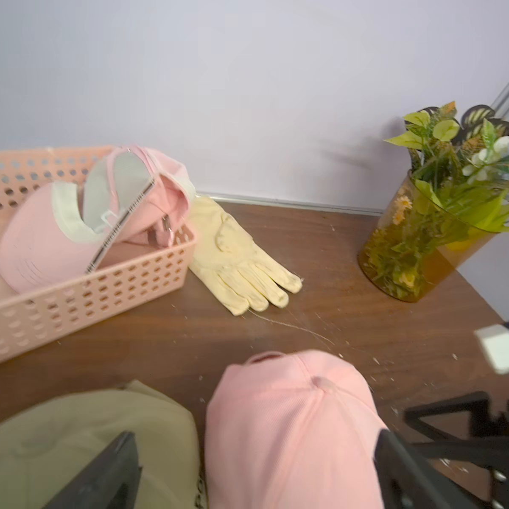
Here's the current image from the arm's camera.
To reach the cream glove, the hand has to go left.
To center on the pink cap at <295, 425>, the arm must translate right.
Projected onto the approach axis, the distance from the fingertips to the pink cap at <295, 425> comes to 6.6 cm.
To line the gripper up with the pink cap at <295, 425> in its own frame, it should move 2.9 cm to the right and 8.0 cm down.
